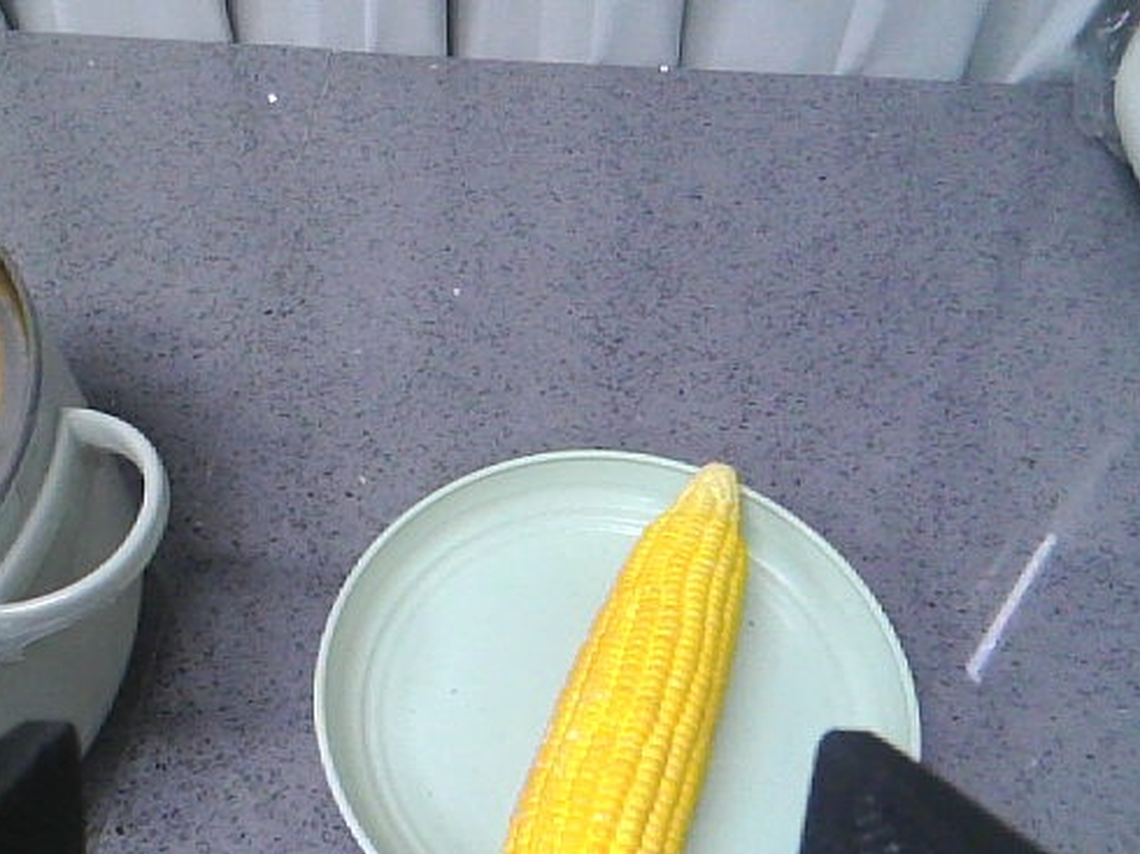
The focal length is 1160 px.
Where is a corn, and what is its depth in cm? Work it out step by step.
Pixel: (606, 808)
Opposite edges: (563, 690), (713, 731)
Size in pixels = √((713 − 563)² + (731 − 690)²) = 156 px
Actual size ≈ 4.7 cm
Distance = focal length × actual size / size in pixels = 1160 × 4.7 / 156 = 34.9 cm
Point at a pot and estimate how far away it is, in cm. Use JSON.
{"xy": [5, 622], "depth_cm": 28.7}
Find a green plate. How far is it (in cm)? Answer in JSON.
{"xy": [457, 629], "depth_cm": 41.4}
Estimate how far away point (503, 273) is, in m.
0.543
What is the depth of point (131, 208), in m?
0.571
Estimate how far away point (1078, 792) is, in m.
0.387
